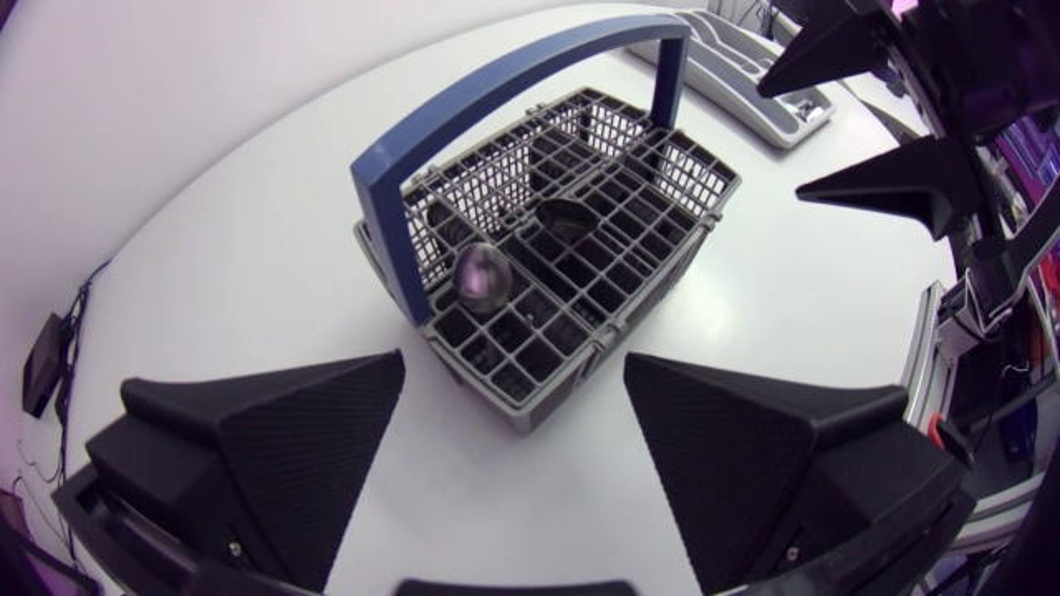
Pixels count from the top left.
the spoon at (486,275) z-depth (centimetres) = 16
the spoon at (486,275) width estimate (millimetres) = 26
